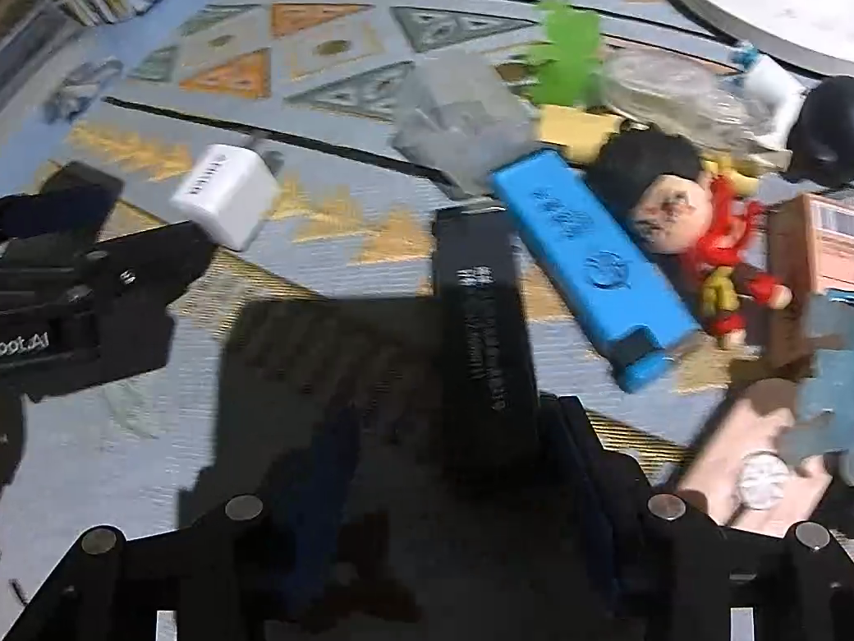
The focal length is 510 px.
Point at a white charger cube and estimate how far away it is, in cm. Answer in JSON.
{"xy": [229, 192], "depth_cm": 15.9}
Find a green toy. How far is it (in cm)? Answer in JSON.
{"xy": [562, 62], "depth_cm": 16.8}
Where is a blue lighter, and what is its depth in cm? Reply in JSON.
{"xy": [626, 307], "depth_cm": 12.5}
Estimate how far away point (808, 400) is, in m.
0.091
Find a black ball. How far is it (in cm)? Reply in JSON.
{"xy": [836, 140], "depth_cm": 12.8}
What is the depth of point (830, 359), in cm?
8.9
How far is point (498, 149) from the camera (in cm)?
16.5
